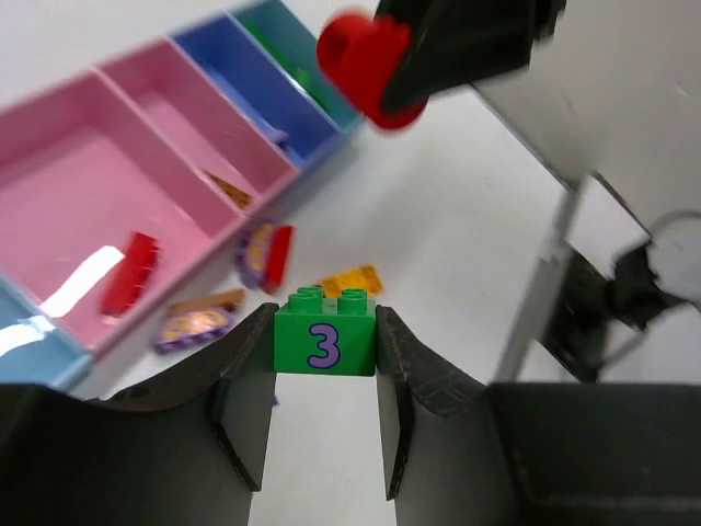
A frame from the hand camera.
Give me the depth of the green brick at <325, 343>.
13.2 cm

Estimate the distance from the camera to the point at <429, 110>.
63.4 cm

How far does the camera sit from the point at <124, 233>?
36.8 cm

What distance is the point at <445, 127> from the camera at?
63.8 cm

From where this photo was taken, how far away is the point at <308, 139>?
46.3 cm

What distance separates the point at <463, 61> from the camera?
22.2 cm

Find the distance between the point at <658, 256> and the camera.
48.6 cm

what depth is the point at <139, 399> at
7.0 cm

